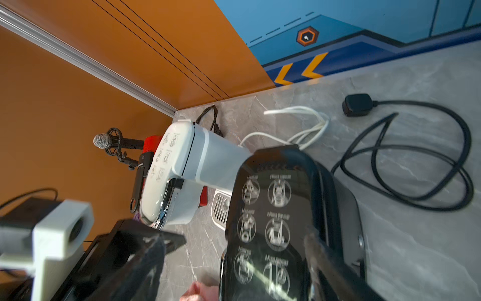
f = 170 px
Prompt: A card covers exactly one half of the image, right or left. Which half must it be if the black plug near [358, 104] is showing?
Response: Left.

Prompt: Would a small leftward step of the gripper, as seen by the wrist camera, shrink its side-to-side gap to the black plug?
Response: No.

